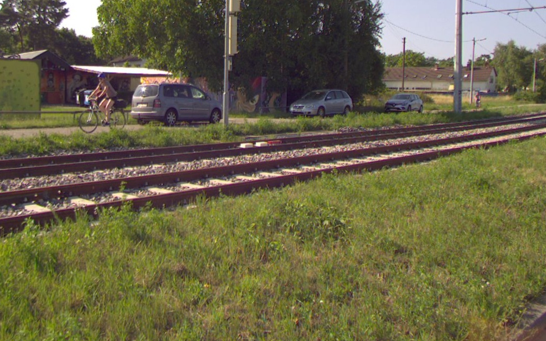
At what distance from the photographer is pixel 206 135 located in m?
14.7

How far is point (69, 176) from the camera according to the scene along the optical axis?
8033mm

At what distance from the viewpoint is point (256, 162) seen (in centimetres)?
987

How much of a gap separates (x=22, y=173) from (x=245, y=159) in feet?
14.4

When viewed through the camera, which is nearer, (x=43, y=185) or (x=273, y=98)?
(x=43, y=185)

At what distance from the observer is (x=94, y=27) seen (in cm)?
3593

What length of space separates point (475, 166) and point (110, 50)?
34156mm

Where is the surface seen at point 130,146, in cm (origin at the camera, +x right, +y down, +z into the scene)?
(-333, -50, 1237)

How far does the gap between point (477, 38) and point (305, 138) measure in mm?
57896

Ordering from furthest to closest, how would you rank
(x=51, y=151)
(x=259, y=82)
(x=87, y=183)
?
(x=259, y=82)
(x=51, y=151)
(x=87, y=183)

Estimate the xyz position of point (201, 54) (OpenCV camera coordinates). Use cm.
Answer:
(-446, -697, 3324)

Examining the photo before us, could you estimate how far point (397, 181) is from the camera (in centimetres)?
705

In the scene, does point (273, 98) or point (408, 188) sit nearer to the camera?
point (408, 188)

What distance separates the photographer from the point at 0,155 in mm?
9884

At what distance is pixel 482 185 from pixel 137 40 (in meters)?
33.8

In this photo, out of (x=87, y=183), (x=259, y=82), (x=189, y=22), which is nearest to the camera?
(x=87, y=183)

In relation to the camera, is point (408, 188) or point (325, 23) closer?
point (408, 188)

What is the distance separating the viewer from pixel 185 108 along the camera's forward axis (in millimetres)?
20608

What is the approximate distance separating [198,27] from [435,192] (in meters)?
29.4

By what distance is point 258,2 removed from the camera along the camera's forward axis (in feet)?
108

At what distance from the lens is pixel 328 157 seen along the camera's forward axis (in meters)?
11.8

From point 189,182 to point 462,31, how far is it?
27.8 m

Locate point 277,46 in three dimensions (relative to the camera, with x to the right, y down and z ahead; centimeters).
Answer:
(29, -773, 3513)
